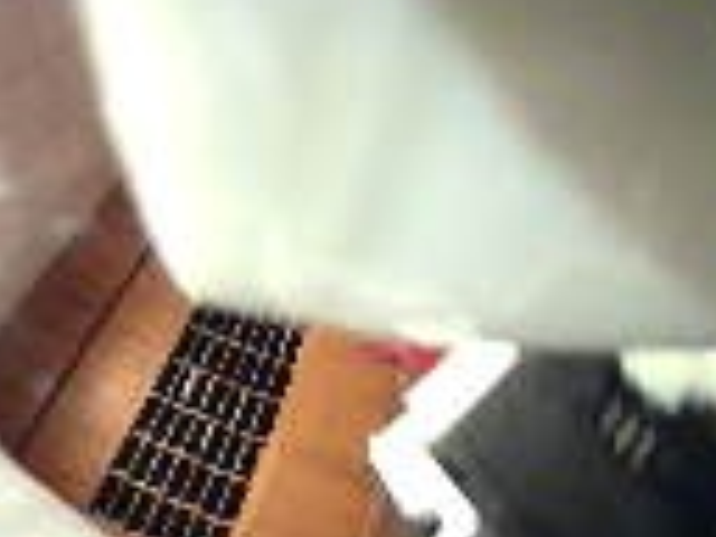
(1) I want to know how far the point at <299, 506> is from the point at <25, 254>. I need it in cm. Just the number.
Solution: 270.0
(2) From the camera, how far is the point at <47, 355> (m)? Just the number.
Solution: 2.580
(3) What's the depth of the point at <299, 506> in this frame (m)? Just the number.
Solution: 2.715
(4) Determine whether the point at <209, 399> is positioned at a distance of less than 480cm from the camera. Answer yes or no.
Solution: Yes
